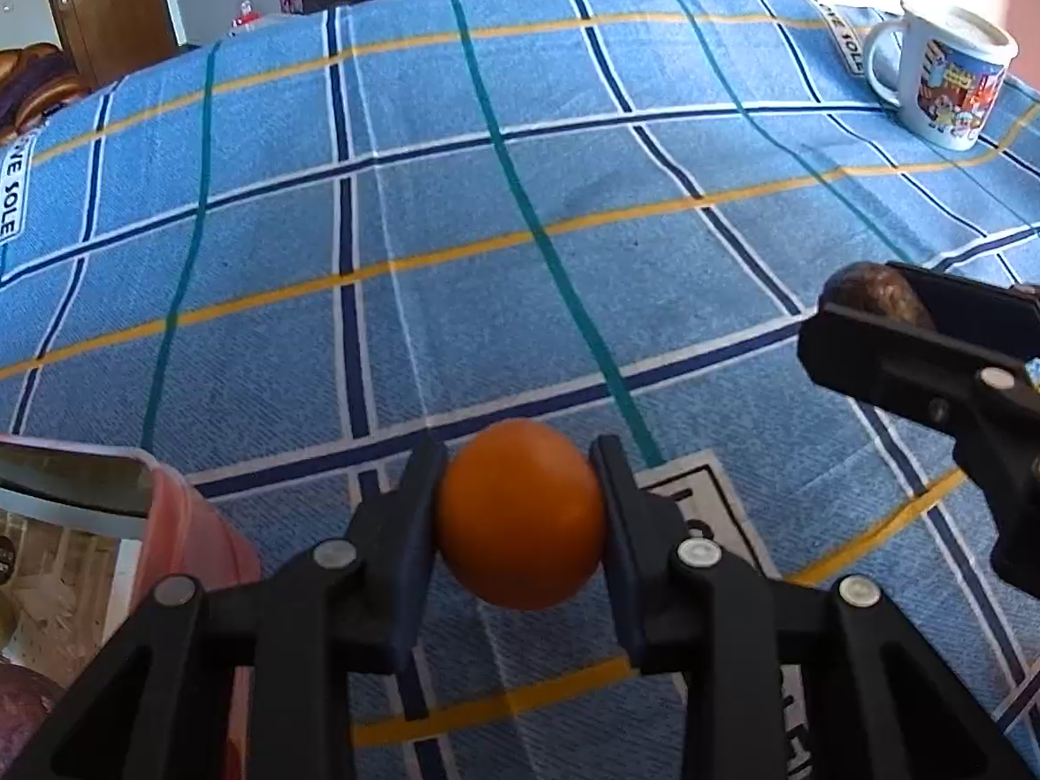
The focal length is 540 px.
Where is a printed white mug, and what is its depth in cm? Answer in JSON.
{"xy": [932, 95], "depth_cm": 27.6}
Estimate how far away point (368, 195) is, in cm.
24.0
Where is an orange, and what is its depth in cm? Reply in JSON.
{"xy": [520, 514], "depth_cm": 8.8}
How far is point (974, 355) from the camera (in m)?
0.074
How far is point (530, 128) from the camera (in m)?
0.269
